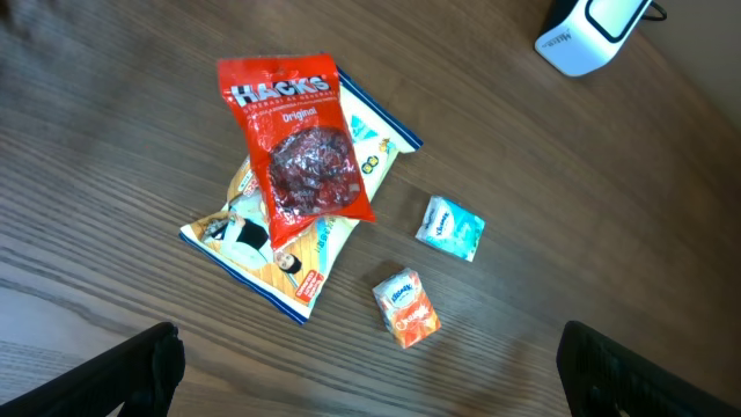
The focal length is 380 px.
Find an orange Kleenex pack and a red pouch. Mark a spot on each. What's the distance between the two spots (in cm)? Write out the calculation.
Orange Kleenex pack: pixel (410, 316), depth ~ 40.0 cm
Red pouch: pixel (279, 90), depth ~ 31.8 cm
Offset across the image ~ 24.6 cm
Depth offset = 40.0 - 31.8 = 8.2 cm
Total distance = sqrt(offset across the image**2 + depth offset**2) = sqrt(24.6**2 + 8.2**2) = 25.9 cm
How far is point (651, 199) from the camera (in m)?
0.598
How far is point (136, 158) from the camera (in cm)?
32.4
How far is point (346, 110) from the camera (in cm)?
36.0
